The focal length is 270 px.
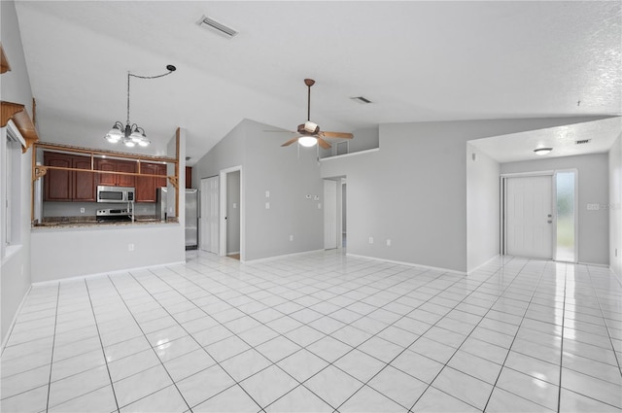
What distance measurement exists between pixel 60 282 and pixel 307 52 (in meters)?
4.97

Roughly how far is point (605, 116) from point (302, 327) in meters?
4.56

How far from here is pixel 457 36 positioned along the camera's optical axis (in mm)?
2326

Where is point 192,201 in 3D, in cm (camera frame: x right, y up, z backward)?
(-327, 13, -743)

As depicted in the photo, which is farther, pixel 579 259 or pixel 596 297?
pixel 579 259

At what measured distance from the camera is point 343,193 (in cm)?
984

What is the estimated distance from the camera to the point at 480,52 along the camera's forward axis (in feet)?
8.22

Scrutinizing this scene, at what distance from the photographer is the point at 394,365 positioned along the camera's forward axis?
80.4 inches

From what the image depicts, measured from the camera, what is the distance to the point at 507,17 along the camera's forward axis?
2018 mm

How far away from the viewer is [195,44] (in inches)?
123

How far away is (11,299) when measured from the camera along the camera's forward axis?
266 centimetres

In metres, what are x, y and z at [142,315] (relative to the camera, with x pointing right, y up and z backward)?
(-1.87, -1.21, -2.98)

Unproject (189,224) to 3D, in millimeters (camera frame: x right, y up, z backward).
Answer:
(-3345, -506, -7359)

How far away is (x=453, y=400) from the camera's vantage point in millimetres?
1681

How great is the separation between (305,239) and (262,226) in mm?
1329

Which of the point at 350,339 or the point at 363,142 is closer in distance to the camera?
the point at 350,339

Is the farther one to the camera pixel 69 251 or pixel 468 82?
pixel 69 251

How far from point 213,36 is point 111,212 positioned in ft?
19.6

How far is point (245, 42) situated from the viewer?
295cm

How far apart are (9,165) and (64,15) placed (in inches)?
71.5

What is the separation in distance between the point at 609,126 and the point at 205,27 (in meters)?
5.36

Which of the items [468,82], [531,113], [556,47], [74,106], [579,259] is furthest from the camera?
[579,259]

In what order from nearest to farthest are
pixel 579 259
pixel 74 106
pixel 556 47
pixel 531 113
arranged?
pixel 556 47 → pixel 531 113 → pixel 74 106 → pixel 579 259
